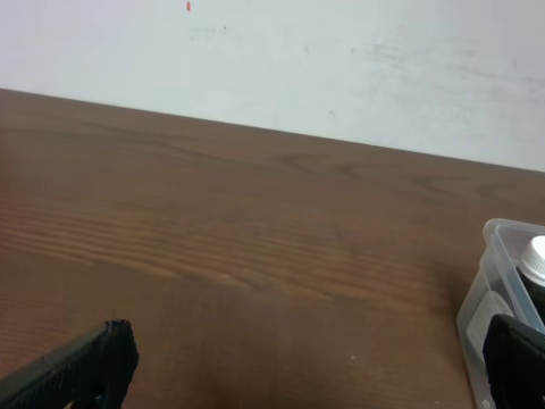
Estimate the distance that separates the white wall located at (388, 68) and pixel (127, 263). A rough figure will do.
Straight line: 17 in.
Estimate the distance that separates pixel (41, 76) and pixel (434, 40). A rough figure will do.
Straight line: 24 in.
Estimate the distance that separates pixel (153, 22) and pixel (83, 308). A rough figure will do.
Straight line: 17 in.
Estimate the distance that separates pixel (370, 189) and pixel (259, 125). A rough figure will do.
Straight line: 9 in.
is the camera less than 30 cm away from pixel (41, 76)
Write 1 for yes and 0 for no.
0
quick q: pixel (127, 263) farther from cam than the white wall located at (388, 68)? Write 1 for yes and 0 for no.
0
